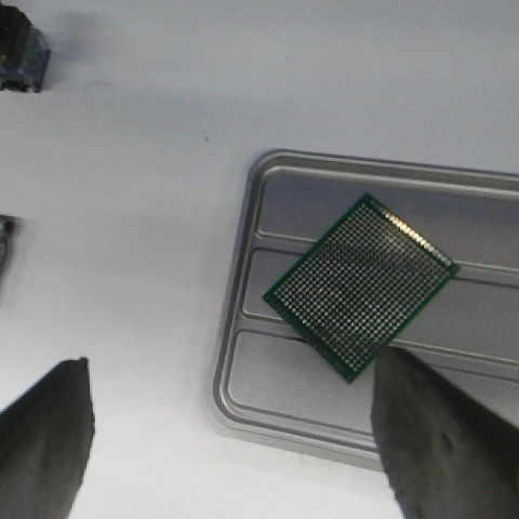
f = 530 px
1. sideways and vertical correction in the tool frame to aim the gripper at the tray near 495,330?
127 millimetres right, 56 millimetres down
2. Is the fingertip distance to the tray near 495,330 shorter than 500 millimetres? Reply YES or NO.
YES
